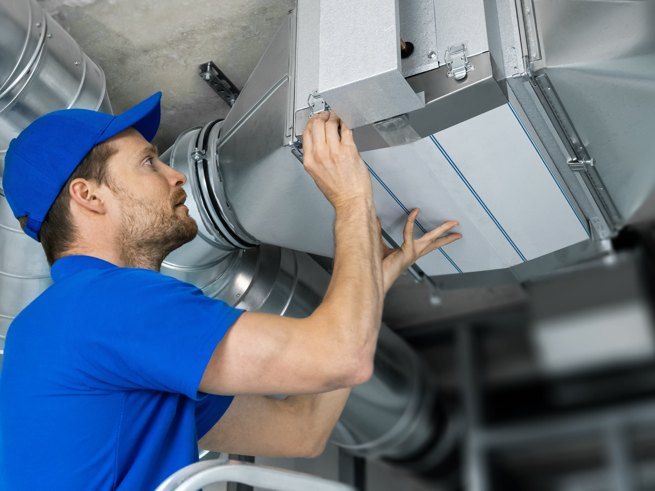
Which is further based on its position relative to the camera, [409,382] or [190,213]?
[409,382]

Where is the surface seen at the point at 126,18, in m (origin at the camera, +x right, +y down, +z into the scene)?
(-0.50, -0.57, 1.32)

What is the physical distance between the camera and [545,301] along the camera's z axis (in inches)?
208

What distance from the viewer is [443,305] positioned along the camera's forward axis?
2707 millimetres

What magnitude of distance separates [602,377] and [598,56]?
7825 mm

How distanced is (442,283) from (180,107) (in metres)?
0.94

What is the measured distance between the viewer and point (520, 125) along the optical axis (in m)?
0.89

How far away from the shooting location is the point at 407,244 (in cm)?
105

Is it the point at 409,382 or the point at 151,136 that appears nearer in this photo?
the point at 151,136

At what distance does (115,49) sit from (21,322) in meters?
0.87

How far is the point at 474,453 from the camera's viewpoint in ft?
17.4

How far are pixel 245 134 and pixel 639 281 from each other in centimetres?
469

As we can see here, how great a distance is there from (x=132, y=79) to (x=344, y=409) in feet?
3.99

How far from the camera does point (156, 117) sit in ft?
3.60

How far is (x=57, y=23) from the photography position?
43.6 inches

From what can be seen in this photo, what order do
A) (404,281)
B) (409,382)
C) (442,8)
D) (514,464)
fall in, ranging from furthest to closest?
(514,464) > (404,281) > (409,382) > (442,8)

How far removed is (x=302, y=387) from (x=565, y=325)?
558cm

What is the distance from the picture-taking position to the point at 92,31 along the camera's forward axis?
4.43 ft

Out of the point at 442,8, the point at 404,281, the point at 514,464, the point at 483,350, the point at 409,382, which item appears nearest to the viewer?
the point at 442,8

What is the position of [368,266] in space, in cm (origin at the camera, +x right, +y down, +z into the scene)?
(6, 3, 77)

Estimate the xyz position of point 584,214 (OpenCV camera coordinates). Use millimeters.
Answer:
(571, -69, 1163)

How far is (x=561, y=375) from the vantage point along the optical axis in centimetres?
775

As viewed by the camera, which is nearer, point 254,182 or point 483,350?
point 254,182
